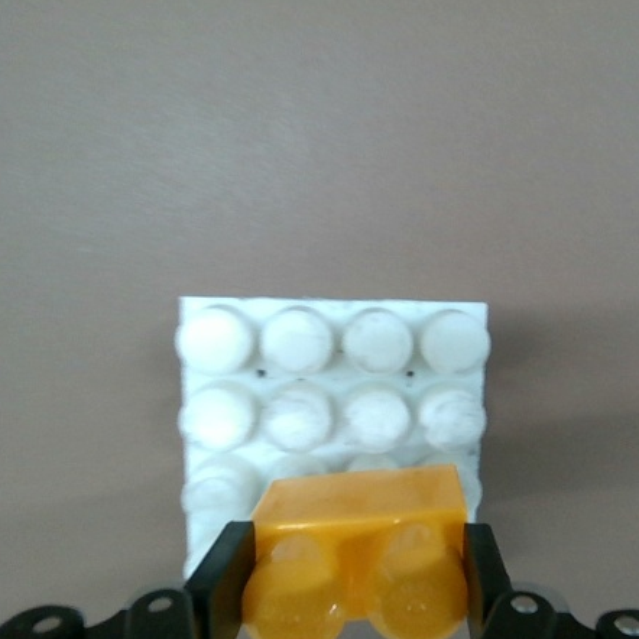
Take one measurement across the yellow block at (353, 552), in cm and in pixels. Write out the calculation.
True size: about 4.3 cm
Edge pixels: (347, 472), (358, 618)
Size in pixels = sqrt((358 - 347)^2 + (618 - 472)^2) = 146 px
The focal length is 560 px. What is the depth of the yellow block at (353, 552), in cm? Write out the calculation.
Distance = focal length * true size / size in pixels = 560 * 4.3 / 146 = 16.5 cm
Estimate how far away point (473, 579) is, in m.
0.132
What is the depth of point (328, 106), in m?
0.226
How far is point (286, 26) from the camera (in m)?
0.220
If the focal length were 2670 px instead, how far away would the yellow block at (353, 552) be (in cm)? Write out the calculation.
Distance = focal length * true size / size in pixels = 2670 * 4.3 / 146 = 78.6 cm
